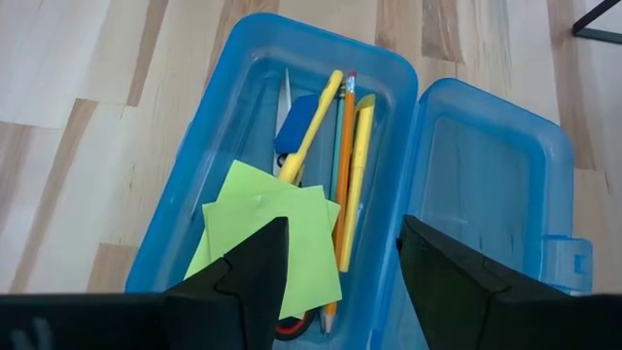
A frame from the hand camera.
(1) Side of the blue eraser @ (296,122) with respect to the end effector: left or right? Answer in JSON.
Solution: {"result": "left"}
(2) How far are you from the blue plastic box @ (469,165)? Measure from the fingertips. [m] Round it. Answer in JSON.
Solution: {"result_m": 0.19}
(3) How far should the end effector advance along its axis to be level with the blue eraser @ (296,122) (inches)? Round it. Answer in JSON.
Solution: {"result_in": 5}
